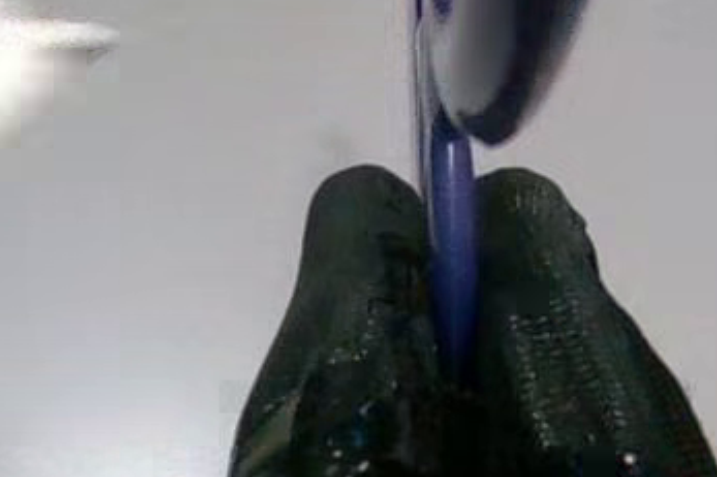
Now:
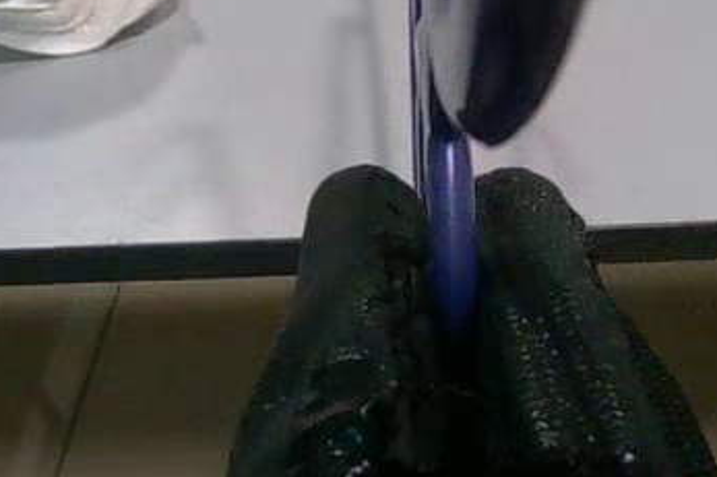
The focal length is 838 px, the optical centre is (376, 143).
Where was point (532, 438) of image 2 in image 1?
on the gripper
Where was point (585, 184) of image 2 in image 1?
out of view
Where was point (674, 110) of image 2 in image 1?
out of view
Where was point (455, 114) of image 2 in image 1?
on the gripper
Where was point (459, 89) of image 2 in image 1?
on the gripper
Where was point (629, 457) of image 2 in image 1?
on the gripper
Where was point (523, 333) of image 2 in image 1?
on the gripper
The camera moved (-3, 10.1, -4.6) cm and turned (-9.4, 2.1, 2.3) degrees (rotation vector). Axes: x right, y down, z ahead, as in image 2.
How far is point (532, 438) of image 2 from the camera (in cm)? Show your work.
In image 1: it moves with the camera, so can't triangulate
Estimated depth ~ 5.8 cm
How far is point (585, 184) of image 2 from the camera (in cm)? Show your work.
In image 1: out of view, so can't triangulate
Estimated depth ~ 23.8 cm
